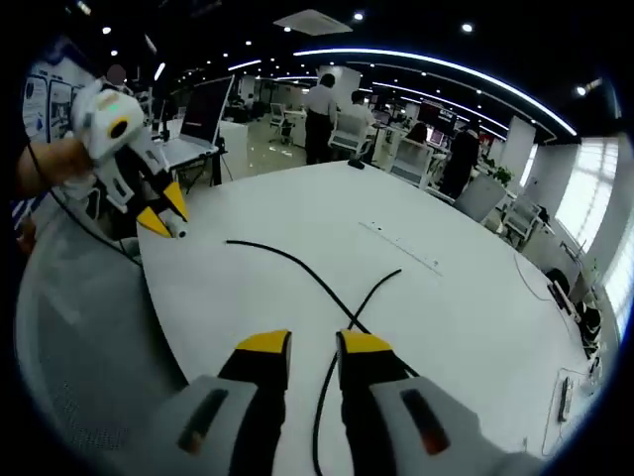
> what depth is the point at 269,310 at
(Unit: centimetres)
Depth: 34.3 cm.
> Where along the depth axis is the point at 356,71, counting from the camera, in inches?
It's 177.5 in away.
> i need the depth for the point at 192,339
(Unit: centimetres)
Looks like 26.6 cm.
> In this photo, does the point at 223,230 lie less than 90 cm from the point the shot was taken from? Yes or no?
Yes.
